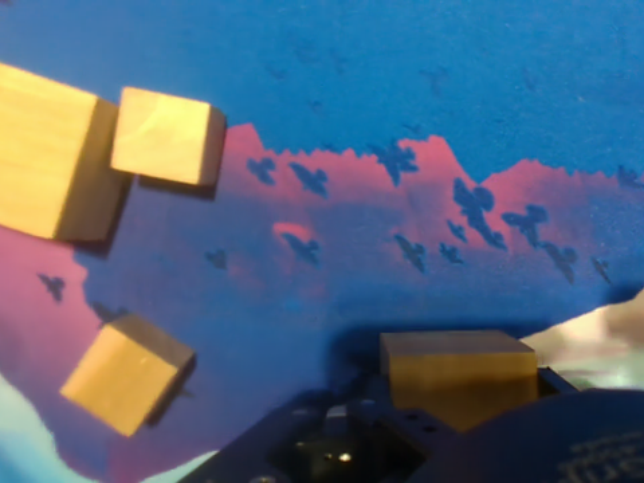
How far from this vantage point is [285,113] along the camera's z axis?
0.242m

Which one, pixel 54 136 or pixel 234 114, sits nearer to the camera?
pixel 54 136

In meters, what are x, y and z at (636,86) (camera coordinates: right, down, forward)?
(0.127, -0.062, 0.239)

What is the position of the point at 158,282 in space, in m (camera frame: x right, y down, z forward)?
(-0.065, 0.016, 0.246)

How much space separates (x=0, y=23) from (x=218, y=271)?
126 millimetres

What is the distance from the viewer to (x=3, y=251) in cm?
24.7

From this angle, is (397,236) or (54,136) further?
(397,236)

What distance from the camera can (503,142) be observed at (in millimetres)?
241

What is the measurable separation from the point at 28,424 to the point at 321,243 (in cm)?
13.7

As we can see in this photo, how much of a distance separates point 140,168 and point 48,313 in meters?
0.077

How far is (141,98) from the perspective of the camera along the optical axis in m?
0.213

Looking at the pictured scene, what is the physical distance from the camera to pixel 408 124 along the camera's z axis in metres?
0.241

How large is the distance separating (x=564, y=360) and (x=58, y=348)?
204 millimetres

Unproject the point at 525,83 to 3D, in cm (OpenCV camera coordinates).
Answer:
(8.1, -6.3, 23.9)

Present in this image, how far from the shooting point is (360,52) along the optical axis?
0.240m

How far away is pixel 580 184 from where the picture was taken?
241 millimetres

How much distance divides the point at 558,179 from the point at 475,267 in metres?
0.049

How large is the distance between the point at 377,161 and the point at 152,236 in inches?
3.72

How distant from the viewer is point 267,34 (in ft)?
0.788

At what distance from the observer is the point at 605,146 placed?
240 millimetres
